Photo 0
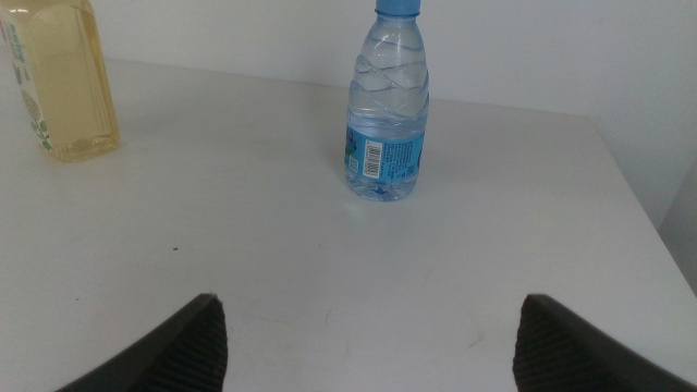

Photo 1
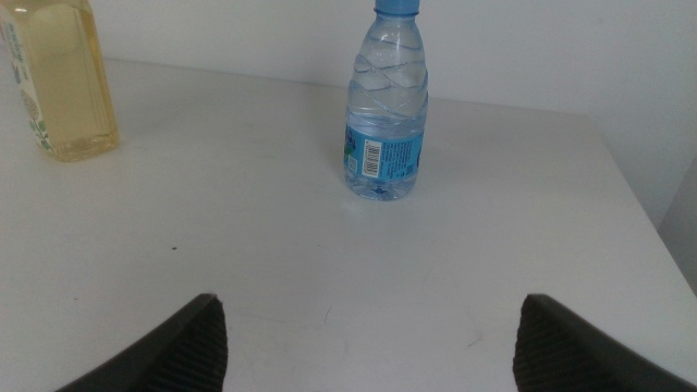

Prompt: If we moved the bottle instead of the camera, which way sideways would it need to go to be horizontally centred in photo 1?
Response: right

